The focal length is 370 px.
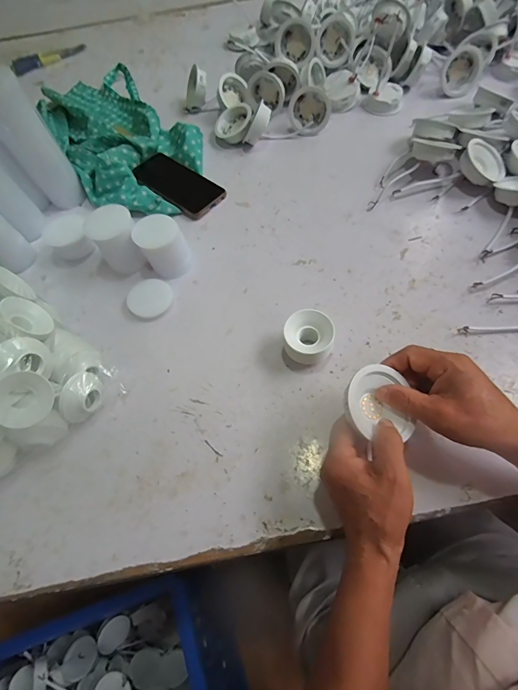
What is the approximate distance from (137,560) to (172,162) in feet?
1.96

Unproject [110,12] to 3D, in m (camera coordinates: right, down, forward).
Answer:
(-0.424, -0.949, 1.044)

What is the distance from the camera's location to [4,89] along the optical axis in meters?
0.46

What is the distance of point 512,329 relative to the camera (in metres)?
0.44

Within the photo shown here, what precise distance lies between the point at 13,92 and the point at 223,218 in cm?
30.5

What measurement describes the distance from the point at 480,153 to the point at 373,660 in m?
0.63

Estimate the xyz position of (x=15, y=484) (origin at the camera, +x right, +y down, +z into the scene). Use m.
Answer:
(-0.267, 0.153, 0.403)

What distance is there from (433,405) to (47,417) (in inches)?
14.93

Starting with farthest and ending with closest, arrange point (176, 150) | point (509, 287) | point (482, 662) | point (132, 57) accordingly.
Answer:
point (132, 57), point (176, 150), point (509, 287), point (482, 662)

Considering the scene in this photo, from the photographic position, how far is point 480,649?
0.954 ft

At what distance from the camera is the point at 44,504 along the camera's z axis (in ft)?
1.30

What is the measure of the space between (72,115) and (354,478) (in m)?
0.80

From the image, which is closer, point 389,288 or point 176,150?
point 389,288

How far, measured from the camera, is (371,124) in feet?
2.16

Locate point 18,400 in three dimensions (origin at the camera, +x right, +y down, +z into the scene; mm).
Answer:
(-252, 58, 384)

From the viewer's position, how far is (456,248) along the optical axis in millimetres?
510

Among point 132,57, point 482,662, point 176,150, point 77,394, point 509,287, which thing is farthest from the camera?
point 132,57

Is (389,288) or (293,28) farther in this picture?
(293,28)

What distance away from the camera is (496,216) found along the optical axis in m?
0.53

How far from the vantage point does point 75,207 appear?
609 mm

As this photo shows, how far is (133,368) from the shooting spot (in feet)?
1.50

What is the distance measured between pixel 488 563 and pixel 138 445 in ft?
1.41

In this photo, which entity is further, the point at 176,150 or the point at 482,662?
the point at 176,150
